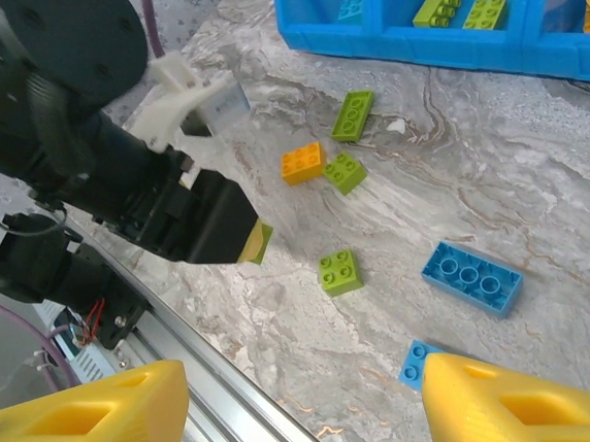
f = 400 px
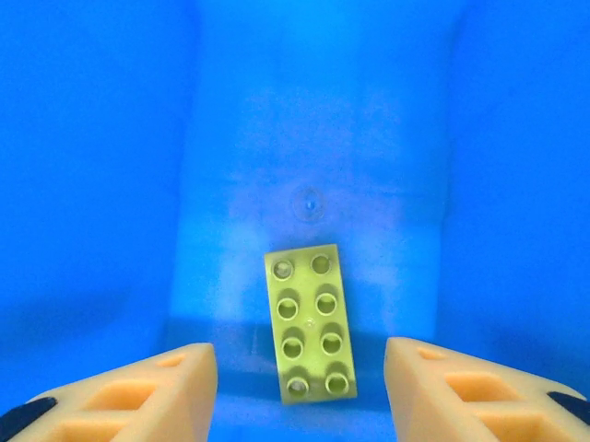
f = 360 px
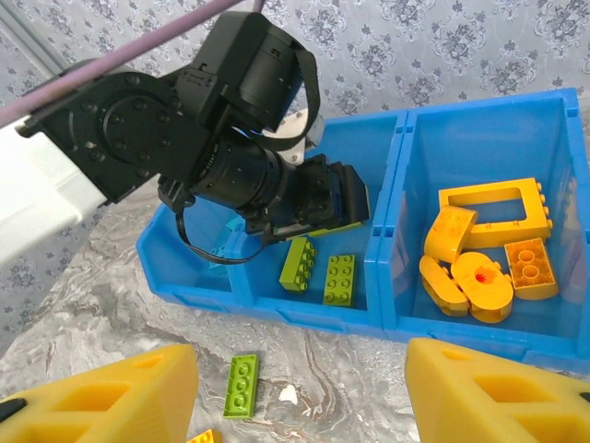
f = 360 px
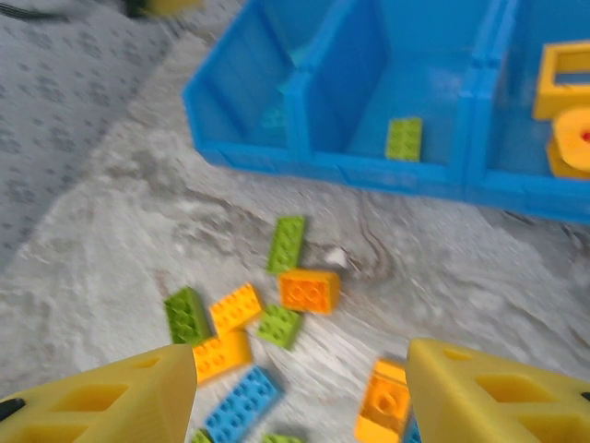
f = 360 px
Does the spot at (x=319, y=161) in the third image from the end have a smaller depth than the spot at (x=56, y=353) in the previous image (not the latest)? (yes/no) Yes.
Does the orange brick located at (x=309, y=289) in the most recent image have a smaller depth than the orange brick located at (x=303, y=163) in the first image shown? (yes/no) Yes.
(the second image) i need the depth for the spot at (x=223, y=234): Approximately 17.3 cm.
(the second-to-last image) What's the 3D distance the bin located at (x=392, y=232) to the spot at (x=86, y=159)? Approximately 23.4 cm.
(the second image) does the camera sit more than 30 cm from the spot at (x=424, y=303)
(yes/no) No.
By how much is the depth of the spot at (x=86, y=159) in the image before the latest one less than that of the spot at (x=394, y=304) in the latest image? 12.4 cm.
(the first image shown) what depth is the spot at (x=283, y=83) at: Approximately 55.6 cm.
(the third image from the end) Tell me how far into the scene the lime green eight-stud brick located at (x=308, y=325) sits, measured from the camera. Approximately 14.7 cm.
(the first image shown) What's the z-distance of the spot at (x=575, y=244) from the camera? Approximately 28.7 cm.
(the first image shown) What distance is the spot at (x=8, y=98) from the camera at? Approximately 15.8 cm.
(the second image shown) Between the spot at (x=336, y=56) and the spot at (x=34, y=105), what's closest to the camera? The spot at (x=34, y=105).
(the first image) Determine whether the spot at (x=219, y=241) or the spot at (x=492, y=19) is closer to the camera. The spot at (x=219, y=241).
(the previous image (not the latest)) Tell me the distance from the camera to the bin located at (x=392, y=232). Approximately 31.3 cm.
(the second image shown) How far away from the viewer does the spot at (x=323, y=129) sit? Approximately 17.4 cm.
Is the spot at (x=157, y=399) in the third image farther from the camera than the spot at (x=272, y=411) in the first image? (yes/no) No.
